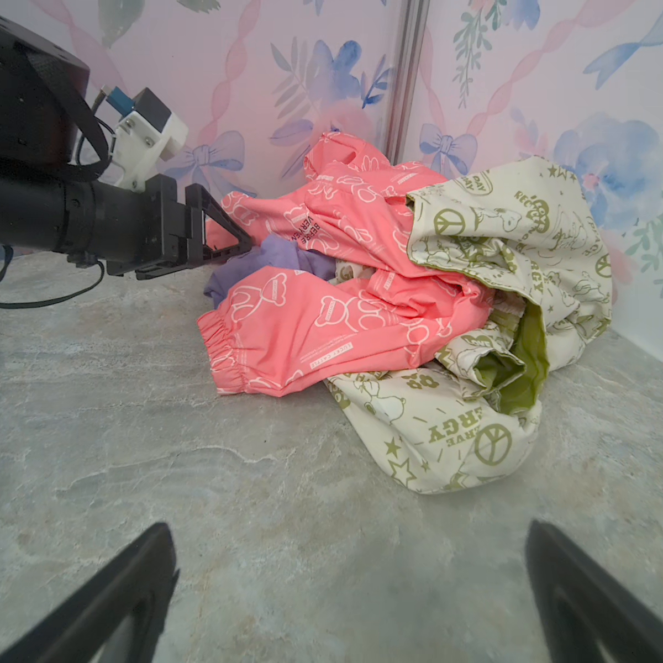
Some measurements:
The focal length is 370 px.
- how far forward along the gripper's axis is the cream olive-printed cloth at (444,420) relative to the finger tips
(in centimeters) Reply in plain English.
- 16.1 centimeters from the fingertips.
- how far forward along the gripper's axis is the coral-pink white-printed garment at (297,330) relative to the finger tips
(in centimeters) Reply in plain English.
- 25.2 centimeters from the fingertips.
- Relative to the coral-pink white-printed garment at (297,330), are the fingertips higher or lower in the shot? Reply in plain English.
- In the shot, the fingertips appear lower than the coral-pink white-printed garment at (297,330).
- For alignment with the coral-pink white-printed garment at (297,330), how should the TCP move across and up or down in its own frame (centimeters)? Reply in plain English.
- It's 4.8 centimeters left and 7.0 centimeters down in the gripper's frame.
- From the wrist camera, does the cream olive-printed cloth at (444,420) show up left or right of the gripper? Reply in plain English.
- It's right for the cream olive-printed cloth at (444,420).
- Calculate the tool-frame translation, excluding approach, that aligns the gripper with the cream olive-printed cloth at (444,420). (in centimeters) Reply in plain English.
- The alignment correction needed for the cream olive-printed cloth at (444,420) in the end effector's frame is 7.3 centimeters right and 9.7 centimeters down.
